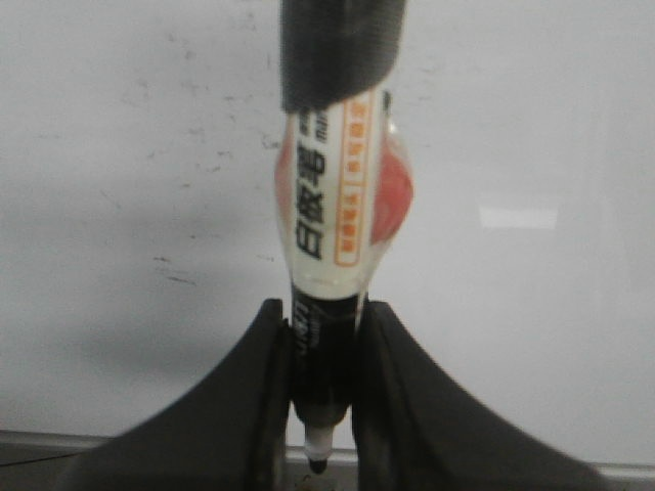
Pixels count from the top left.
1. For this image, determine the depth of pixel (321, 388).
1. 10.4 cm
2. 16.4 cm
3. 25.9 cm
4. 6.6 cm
1
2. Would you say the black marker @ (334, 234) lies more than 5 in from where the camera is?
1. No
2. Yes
1
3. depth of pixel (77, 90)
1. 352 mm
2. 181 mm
2
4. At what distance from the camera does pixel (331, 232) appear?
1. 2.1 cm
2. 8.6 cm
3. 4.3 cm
2
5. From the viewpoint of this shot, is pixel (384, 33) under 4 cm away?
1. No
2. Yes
1
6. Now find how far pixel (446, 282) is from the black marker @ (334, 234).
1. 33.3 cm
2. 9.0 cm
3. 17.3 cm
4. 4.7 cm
3
